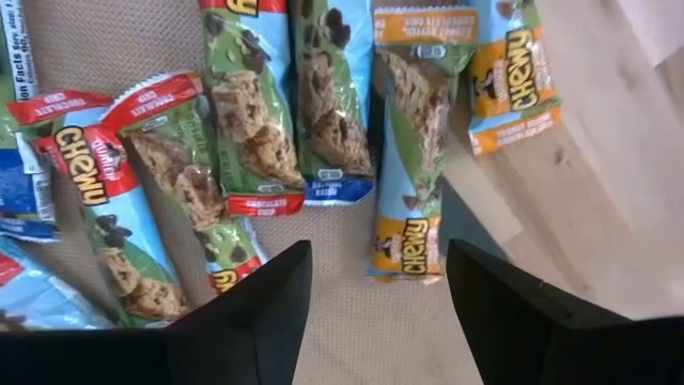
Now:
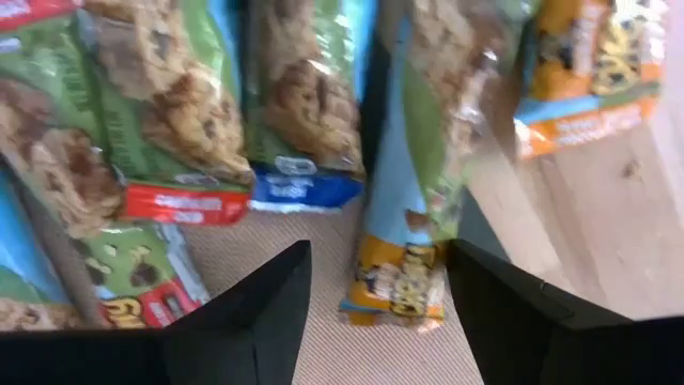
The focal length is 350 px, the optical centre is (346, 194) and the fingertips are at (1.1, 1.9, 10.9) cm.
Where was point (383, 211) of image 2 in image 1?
[389, 198]
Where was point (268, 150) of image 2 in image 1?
[313, 165]
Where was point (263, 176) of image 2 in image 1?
[310, 183]
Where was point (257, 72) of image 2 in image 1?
[303, 119]
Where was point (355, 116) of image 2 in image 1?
[364, 139]
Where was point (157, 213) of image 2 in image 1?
[247, 211]
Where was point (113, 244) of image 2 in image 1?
[221, 233]
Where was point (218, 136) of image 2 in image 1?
[283, 159]
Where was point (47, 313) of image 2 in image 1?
[172, 289]
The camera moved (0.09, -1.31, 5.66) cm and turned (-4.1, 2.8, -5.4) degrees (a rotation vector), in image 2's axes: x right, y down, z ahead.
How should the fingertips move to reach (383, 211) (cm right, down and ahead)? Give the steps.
Same point in image 1: (389, 198)
Lens distortion: small
With the camera's turn undone = (389, 198) rotated by (4.1, -2.8, 5.4) degrees = (372, 176)
Shift in y = 176 - 211 = -35 px
Pixels from centre = 176 - 194 = -18 px
Depth = (focal length * move down - pixels from centre * move ahead) / shift = (350 * (-1.31) - (-18) * 5.66) / (-35) = (-458.5 - (-101.88)) / (-35) = -356.62 / (-35) = 10.2 cm
Right of the camera = (x - centre x) * depth / focal length = (383 - 346) * 10.2 / 350 = 1.1 cm
Down from the camera = (y - centre y) * depth / focal length = (211 - 194) * 10.2 / 350 = 0.5 cm
Offset = (right, down, depth) - fingertips = (1.1, 0.5, 10.2) - (1.1, 1.9, 10.9) = (0.0, -1.4, -0.7) cm
Between the fingers? maybe
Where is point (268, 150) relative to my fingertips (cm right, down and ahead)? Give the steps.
Same point in image 1: (313, 165)
Lens distortion: small
With the camera's turn undone = (313, 165) rotated by (4.1, -2.8, 5.4) degrees = (299, 136)
Shift in x = 299 - 268 = 31 px
Pixels from centre = 299 - 346 = -47 px
Depth = (focal length * move right - pixels from centre * move ahead) / shift = (350 * 0.09 - (-47) * 5.66) / 31 = (31.5 - (-266.02)) / 31 = 297.52 / 31 = 9.6 cm
Right of the camera = (x - centre x) * depth / focal length = (268 - 346) * 9.6 / 350 = -2.1 cm
Down from the camera = (y - centre y) * depth / focal length = (150 - 194) * 9.6 / 350 = -1.2 cm
Offset = (right, down, depth) - fingertips = (-2.1, -1.2, 9.6) - (1.1, 1.9, 10.9) = (-3.2, -3.1, -1.3) cm
Between the fingers? no
